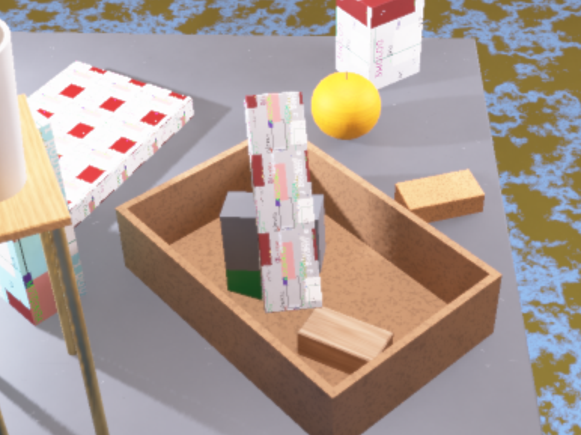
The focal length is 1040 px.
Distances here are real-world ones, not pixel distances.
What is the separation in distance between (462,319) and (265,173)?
0.211m

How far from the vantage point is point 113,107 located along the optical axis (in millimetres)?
1185

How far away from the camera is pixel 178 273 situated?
0.932m

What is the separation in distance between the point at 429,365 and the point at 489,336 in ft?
0.278

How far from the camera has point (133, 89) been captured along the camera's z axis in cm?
121.1

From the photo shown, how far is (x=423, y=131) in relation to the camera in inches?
46.50

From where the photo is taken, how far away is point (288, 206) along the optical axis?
0.898 m

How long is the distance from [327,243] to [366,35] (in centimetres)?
28.4

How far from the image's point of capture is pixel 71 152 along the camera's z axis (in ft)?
3.690

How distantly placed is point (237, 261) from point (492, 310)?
234 millimetres

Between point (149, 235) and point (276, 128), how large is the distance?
0.510ft

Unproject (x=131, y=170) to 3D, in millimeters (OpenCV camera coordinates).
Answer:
(-170, -50, 1133)

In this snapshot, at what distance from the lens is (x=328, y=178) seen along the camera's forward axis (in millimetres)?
1036

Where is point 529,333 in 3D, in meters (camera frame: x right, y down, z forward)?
(0.469, 0.229, 2.028)

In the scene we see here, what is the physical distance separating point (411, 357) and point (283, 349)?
0.108m

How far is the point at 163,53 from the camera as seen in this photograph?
1.314m

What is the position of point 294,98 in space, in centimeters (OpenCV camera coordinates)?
(0.3, -10.3, 90.1)

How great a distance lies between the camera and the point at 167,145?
1.172m
